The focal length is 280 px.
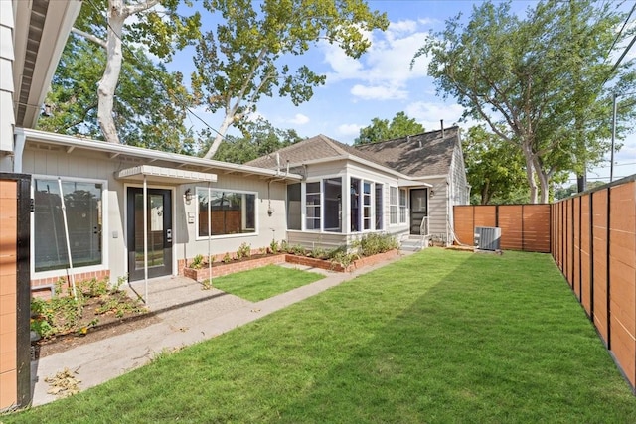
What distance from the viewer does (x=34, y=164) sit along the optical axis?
203 inches

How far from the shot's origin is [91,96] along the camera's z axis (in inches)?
661

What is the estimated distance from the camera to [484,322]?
14.1 ft

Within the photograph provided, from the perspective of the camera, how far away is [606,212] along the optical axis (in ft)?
11.1

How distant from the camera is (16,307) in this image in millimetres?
2469

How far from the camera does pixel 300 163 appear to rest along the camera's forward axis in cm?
973

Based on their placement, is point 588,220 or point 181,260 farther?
point 181,260

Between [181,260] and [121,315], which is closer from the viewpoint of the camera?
[121,315]

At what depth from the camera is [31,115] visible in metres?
5.40

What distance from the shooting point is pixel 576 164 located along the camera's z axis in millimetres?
15992

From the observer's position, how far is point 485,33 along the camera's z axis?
577 inches

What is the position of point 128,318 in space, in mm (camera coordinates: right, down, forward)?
(-3125, 1755, 4625)

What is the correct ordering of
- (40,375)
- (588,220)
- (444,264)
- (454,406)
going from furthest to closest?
1. (444,264)
2. (588,220)
3. (40,375)
4. (454,406)

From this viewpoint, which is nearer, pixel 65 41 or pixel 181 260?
pixel 65 41

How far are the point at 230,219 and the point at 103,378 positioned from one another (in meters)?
5.83

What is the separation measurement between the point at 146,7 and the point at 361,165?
9651mm

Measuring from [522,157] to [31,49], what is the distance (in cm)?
2615

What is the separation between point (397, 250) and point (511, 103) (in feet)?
39.9

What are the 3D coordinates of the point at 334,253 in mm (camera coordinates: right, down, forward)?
(514, 1309, 8789)

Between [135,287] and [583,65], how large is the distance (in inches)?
804

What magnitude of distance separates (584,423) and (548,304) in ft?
11.5

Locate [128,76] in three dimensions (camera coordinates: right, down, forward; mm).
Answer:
(-11063, -7898, 16375)

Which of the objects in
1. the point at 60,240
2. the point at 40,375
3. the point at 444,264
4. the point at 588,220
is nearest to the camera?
the point at 40,375
